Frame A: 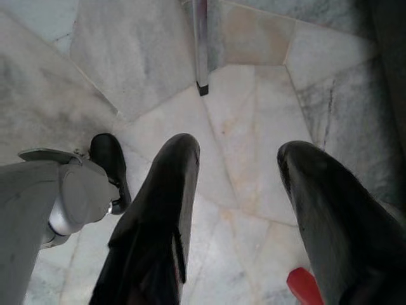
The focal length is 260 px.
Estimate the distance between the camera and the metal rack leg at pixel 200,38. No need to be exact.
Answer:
approx. 0.46 meters
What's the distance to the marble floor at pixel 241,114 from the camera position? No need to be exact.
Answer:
approx. 0.66 meters
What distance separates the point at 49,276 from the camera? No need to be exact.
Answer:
approx. 0.63 meters
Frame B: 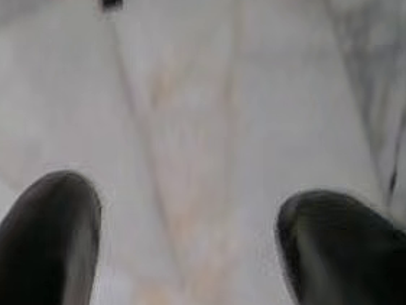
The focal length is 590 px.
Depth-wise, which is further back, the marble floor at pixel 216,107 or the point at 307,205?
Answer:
the marble floor at pixel 216,107
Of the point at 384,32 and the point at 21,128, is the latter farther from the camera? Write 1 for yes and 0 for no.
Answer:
0
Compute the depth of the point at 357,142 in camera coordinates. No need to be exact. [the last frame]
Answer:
approx. 0.71 meters
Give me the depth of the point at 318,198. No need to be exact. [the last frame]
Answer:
approx. 0.10 meters
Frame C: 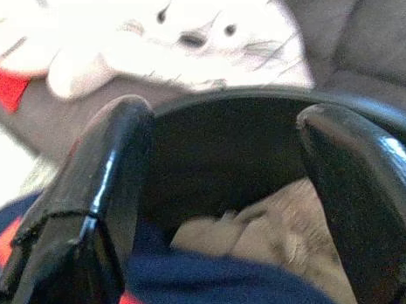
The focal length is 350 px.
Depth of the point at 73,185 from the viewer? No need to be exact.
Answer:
approx. 0.06 meters
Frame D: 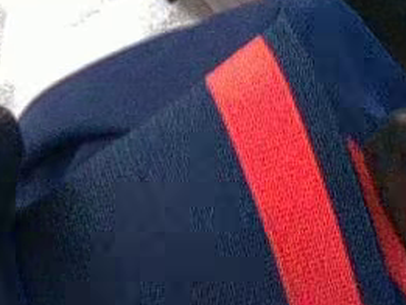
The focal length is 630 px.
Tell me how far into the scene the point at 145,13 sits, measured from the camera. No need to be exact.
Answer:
approx. 1.00 meters
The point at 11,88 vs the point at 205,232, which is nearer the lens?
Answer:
the point at 205,232
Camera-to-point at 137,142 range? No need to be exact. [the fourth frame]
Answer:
approx. 0.11 meters
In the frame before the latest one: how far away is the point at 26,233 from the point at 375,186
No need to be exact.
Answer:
approx. 0.06 meters
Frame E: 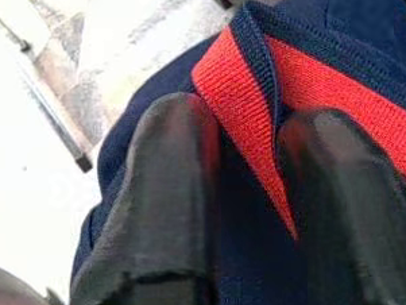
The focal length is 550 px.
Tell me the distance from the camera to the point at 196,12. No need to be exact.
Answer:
approx. 0.98 meters
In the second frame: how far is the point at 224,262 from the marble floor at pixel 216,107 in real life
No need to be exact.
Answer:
approx. 0.17 meters
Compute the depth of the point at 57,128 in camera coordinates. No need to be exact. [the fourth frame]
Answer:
approx. 0.11 meters
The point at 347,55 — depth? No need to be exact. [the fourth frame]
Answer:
approx. 0.12 meters
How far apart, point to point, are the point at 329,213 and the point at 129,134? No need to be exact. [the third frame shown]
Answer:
approx. 0.05 meters
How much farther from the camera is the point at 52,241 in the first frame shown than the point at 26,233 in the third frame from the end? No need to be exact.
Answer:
0.21 meters
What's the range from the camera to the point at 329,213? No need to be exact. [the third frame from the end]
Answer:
approx. 0.09 meters
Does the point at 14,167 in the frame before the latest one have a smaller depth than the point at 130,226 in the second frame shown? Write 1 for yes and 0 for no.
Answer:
1
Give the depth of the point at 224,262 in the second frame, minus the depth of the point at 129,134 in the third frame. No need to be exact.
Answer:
0.59 meters
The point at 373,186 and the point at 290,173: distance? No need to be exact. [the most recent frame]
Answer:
approx. 0.02 meters
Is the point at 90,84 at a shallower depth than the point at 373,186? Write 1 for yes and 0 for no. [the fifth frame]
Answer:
0
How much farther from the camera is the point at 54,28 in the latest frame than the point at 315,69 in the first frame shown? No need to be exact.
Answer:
0.38 meters
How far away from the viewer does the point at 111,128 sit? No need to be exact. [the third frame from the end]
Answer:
approx. 0.08 meters
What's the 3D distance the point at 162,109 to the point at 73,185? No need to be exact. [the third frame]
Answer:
approx. 0.19 meters
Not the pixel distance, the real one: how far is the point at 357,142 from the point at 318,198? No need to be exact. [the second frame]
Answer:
approx. 0.63 meters
